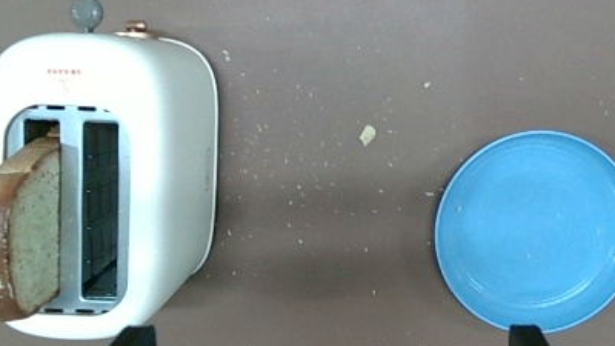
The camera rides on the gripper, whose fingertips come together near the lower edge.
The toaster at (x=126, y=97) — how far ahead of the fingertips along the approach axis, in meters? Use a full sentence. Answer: Counting only the direction the gripper points, the toaster at (x=126, y=97) is ahead of the jaw tips by 0.253 meters.
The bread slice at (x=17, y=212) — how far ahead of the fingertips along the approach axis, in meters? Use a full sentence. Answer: Counting only the direction the gripper points, the bread slice at (x=17, y=212) is ahead of the jaw tips by 0.195 meters.
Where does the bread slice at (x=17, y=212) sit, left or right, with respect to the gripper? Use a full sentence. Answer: Measured against the claw, the bread slice at (x=17, y=212) lies left.
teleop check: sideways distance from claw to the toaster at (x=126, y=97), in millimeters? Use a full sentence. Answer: The lateral move that lines the hand up with the toaster at (x=126, y=97) is 161 millimeters left.
